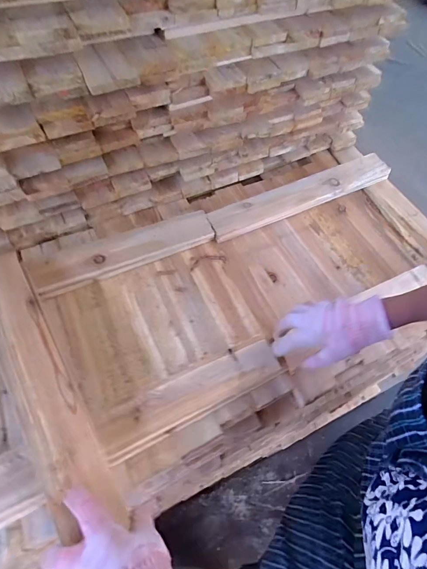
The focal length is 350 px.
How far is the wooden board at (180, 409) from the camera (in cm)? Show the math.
Endpoints: (102, 438), (270, 345)
True span ≈ 31.2 cm
Span in the image = √((270 - 102)² + (438 - 345)²) = 192 px
Distance = focal length × true span / span in the image = 350 × 31.2 / 192 = 56.9 cm
